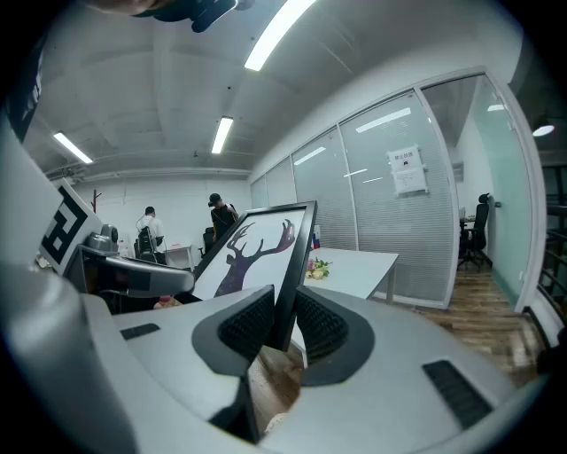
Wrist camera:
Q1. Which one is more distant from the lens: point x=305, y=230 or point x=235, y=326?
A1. point x=305, y=230

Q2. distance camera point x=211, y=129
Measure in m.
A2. 2.663 metres

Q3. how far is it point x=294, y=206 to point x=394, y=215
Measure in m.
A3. 1.489 metres

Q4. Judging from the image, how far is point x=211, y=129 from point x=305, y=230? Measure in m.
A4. 3.909 metres

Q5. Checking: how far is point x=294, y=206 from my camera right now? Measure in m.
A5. 0.190 metres

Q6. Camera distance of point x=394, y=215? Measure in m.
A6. 1.169 metres

